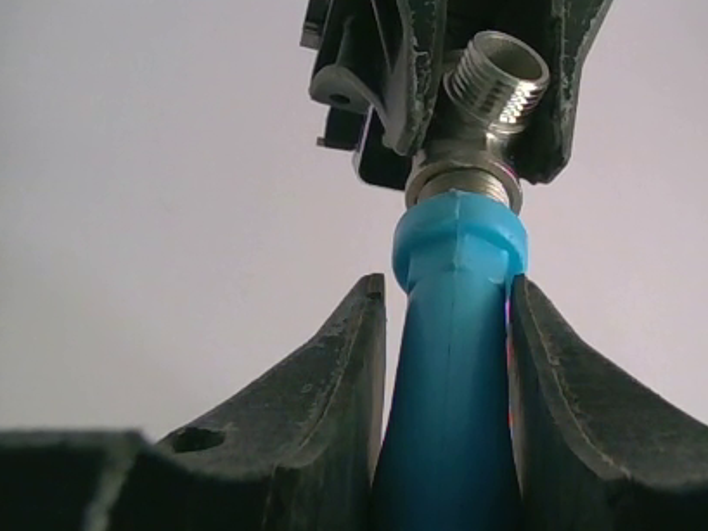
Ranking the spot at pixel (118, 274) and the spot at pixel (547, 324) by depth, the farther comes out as the spot at pixel (118, 274).
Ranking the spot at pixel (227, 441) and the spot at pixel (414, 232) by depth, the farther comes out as the spot at pixel (414, 232).
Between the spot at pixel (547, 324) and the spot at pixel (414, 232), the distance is 4.1 centimeters.
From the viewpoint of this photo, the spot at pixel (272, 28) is 83.9 centimeters away.
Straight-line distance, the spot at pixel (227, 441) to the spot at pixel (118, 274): 74.2 centimeters.
